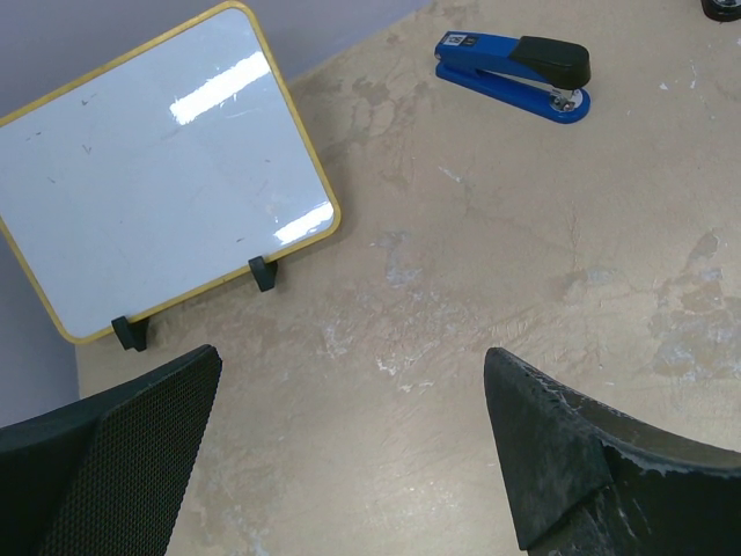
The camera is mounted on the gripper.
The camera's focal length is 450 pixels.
Operator: How far should the jaws open to grab the blue stapler at (477, 60)?
Robot: 5.5 cm
